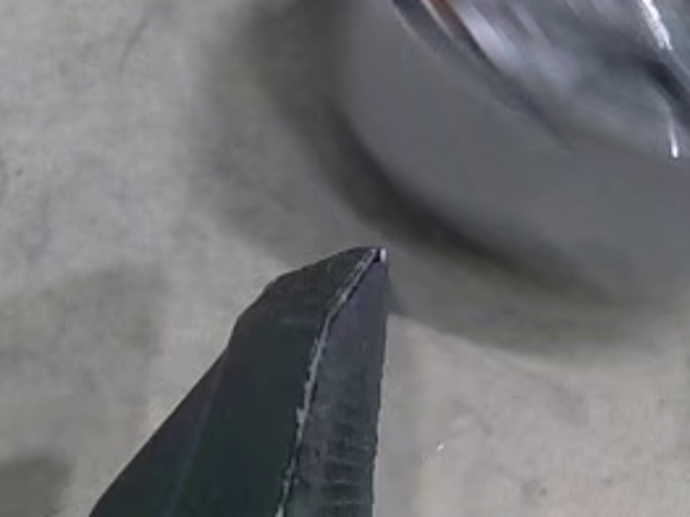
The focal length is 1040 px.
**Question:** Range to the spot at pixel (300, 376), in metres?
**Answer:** ~0.077 metres

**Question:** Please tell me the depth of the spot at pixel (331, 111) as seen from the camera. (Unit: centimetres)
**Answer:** ~17.4 centimetres

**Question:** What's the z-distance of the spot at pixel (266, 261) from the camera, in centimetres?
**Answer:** ~15.2 centimetres

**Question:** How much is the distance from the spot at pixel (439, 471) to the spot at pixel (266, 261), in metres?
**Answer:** ~0.040 metres

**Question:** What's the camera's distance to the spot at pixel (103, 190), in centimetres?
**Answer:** ~15.4 centimetres

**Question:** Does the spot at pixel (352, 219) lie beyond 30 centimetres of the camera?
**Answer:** No

